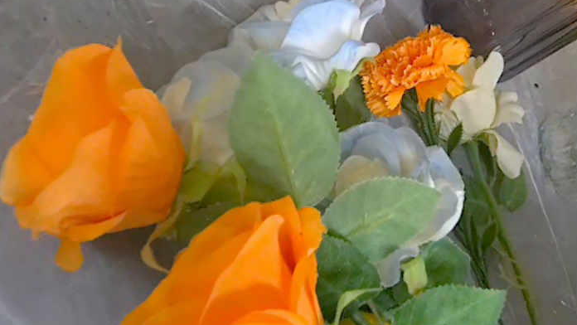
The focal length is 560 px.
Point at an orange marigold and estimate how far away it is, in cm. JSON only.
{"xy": [414, 67], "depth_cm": 34.7}
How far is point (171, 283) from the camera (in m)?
0.18
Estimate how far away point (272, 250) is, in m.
0.17
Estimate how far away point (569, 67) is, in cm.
61.9
